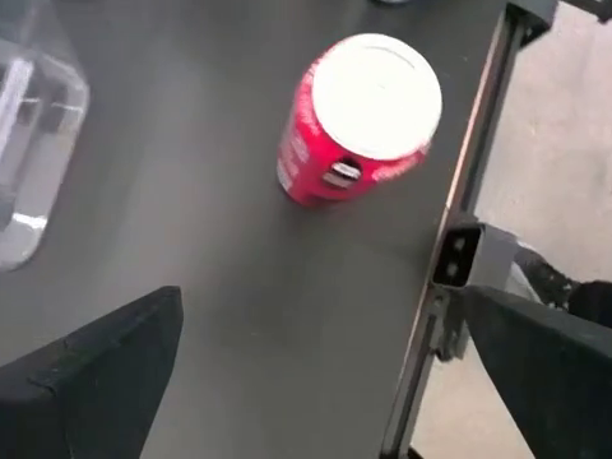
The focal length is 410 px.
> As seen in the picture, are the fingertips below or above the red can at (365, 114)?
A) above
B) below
B
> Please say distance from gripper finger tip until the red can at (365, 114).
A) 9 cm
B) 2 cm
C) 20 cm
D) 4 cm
A
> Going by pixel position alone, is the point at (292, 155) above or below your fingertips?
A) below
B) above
B
